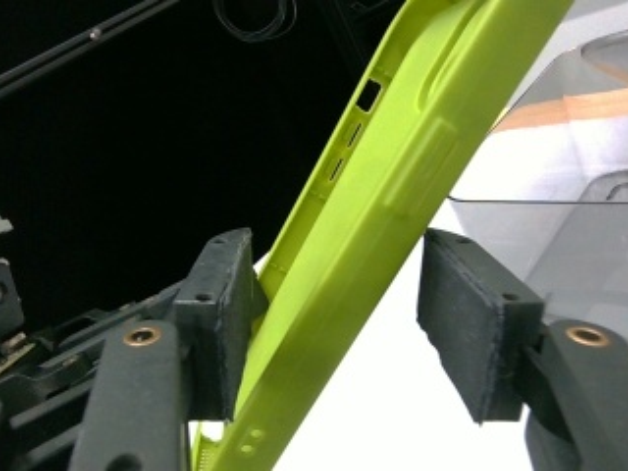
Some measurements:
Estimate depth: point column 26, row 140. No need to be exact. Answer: Around 100 cm.
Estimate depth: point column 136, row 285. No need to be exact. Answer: Around 120 cm.
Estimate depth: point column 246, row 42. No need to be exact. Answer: Around 134 cm.
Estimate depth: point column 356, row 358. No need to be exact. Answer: Around 29 cm.
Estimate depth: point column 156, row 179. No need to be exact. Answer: Around 120 cm.
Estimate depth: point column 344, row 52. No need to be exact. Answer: Around 143 cm.
